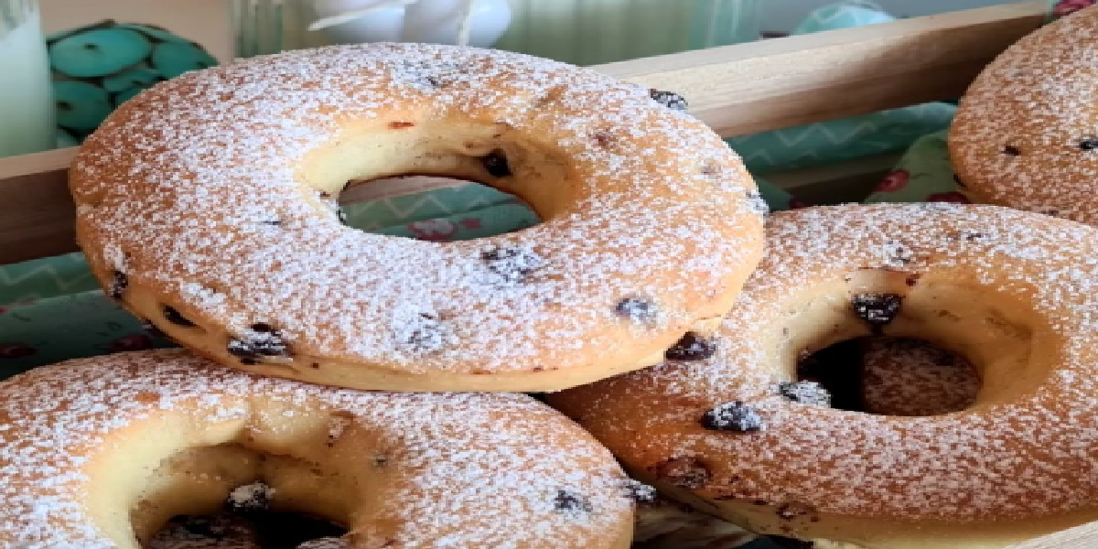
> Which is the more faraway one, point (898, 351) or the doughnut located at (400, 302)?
Point (898, 351)
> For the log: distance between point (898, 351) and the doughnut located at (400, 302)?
About 79 mm
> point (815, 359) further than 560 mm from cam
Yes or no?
No
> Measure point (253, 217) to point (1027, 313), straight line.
About 105 mm
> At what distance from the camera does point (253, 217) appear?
About 217 mm
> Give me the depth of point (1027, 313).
About 234 mm
